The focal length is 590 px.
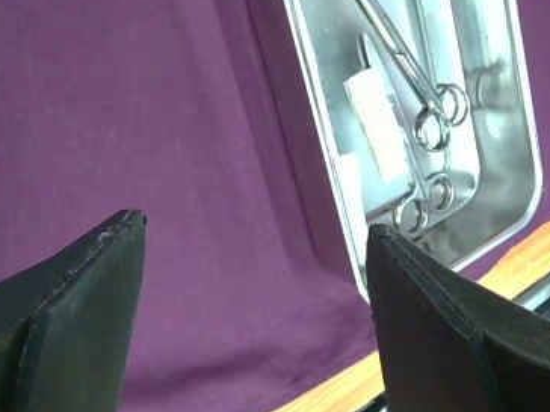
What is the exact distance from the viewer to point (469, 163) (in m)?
0.403

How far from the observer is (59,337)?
87 millimetres

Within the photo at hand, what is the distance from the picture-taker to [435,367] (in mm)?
92

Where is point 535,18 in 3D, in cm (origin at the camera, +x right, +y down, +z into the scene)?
(18.9, -13.6, 42.0)

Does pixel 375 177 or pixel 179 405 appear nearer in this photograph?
pixel 179 405

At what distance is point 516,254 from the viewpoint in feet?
1.489

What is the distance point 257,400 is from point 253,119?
0.492ft

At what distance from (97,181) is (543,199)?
0.336 m

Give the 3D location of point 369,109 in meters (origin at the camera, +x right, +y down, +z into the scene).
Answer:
(0.055, -0.057, 0.346)

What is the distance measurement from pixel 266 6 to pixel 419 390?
0.219 metres

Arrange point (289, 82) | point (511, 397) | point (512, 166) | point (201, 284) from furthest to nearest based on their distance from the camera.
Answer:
point (512, 166) → point (201, 284) → point (289, 82) → point (511, 397)

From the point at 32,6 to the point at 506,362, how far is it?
0.795 ft

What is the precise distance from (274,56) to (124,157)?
0.294ft

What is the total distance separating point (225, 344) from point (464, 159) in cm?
20.2

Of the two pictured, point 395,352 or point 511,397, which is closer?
point 511,397

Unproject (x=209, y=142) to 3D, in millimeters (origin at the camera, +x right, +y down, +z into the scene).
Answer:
(-34, -33, 300)

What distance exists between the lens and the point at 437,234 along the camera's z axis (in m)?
0.391

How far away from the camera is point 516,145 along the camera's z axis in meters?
0.382

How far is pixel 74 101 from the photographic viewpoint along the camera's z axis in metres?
0.260

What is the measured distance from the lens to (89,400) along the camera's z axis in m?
0.106

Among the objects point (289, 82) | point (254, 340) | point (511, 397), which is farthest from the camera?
point (254, 340)

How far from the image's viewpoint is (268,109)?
1.036 feet

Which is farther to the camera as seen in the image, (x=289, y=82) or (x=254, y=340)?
(x=254, y=340)
